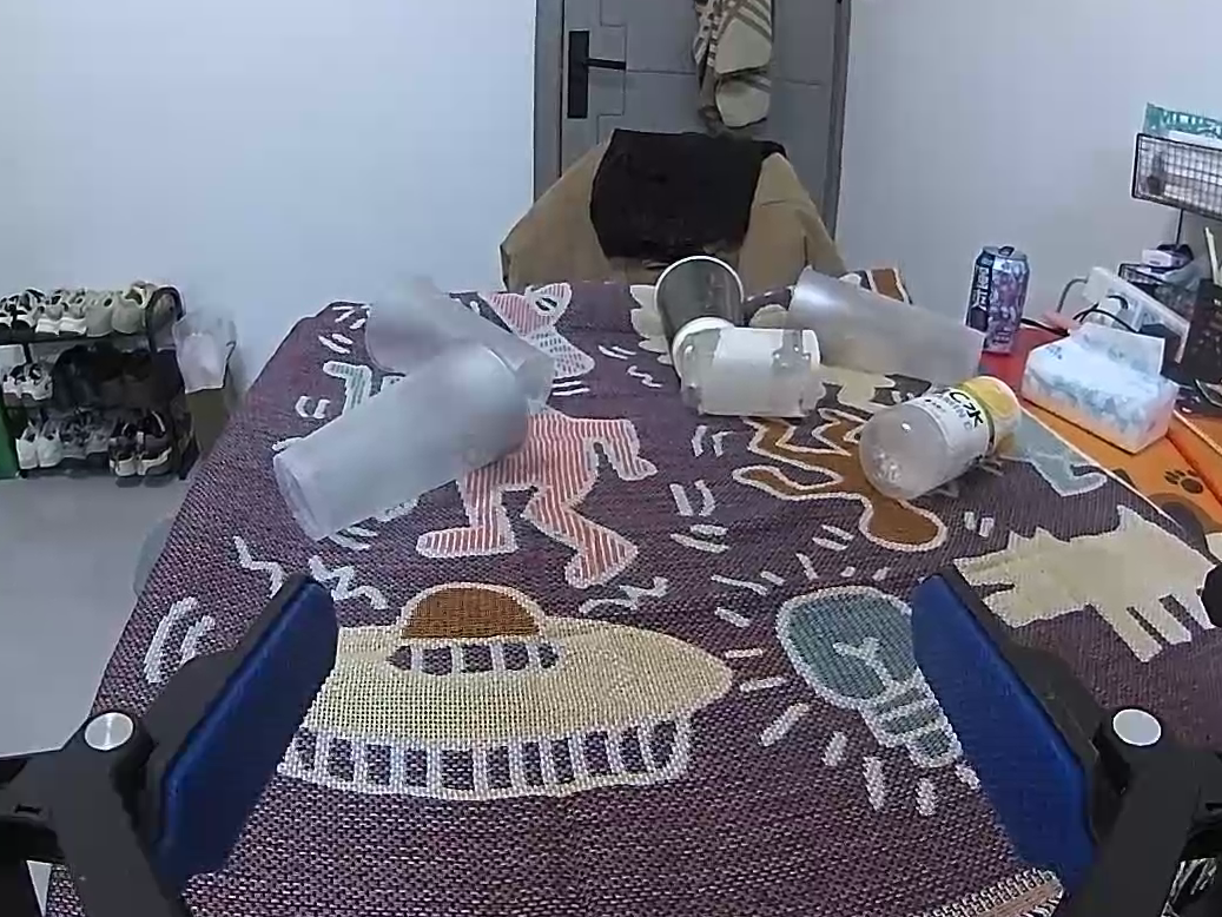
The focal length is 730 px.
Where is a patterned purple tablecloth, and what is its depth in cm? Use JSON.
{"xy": [622, 859], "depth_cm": 22.6}
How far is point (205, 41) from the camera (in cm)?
156.6
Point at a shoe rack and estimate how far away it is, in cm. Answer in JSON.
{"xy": [92, 388], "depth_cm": 165.7}
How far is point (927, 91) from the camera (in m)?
1.581
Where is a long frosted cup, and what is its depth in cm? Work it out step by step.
Location: (893, 325)
Opposite edges: (871, 372), (896, 298)
Span in the image = √((896 - 871)² + (372 - 298)²) = 78 px
True span ≈ 7.5 cm
Depth = focal length · true span / span in the image = 730 · 7.5 / 78 = 70.2 cm
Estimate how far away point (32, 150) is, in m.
1.517
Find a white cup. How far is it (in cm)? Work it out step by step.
Location: (746, 364)
Opposite edges: (673, 364), (823, 373)
Span in the image = √((823 - 673)² + (373 - 364)²) = 150 px
True span ≈ 11.9 cm
Depth = focal length · true span / span in the image = 730 · 11.9 / 150 = 57.9 cm
